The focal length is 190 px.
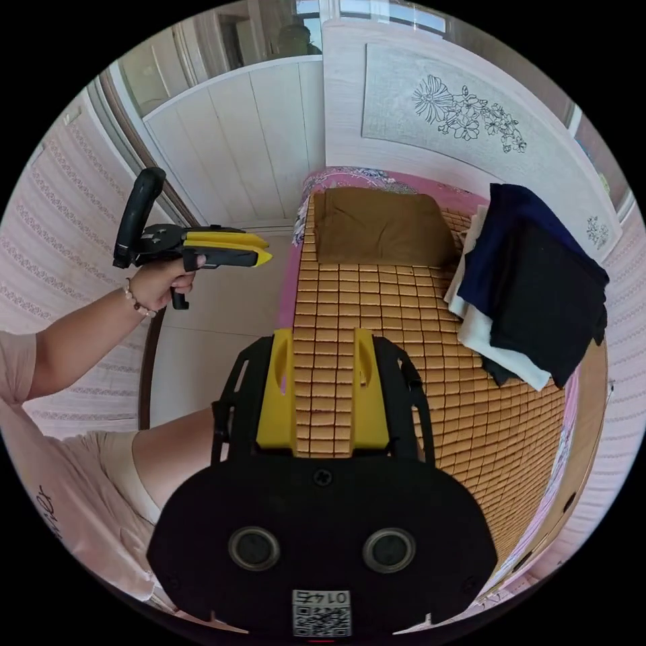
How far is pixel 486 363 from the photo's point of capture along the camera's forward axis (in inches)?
7.45
